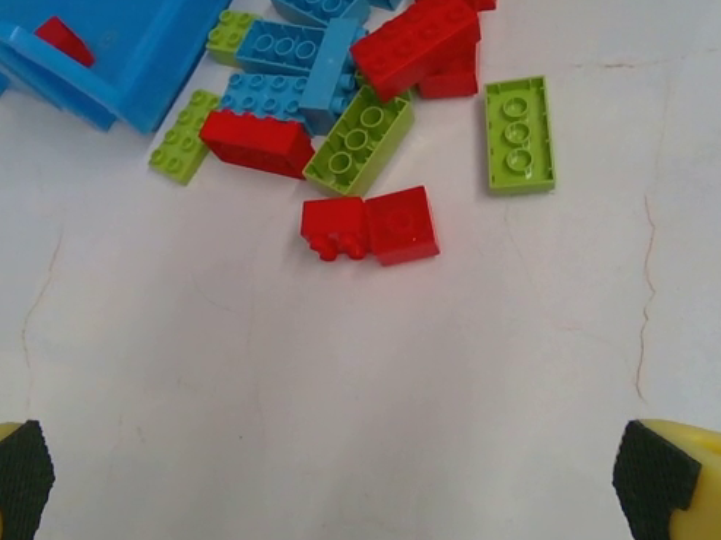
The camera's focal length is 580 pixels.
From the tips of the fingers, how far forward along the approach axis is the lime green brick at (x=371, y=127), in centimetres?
24.3 cm
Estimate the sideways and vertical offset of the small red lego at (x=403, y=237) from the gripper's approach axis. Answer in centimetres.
3.9 cm to the right and 5.1 cm down
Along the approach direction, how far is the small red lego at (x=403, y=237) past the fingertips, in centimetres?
18.8 cm
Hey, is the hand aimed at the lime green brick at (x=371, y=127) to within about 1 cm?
no
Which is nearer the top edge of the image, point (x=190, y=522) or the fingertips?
the fingertips
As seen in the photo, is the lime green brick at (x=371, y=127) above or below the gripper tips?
above
